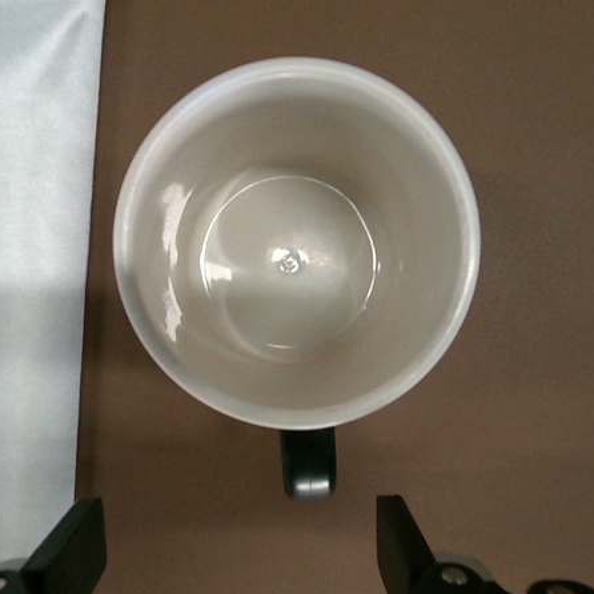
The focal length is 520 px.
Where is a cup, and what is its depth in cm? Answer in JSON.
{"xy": [296, 216], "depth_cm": 19.5}
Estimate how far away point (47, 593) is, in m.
0.114
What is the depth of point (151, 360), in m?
0.208
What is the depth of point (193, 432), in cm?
21.3
